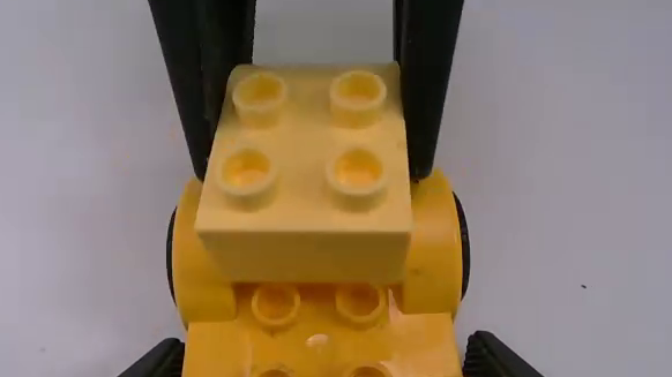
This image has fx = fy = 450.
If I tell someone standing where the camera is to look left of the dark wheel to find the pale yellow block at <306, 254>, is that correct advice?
yes

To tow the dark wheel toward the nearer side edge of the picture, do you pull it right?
yes

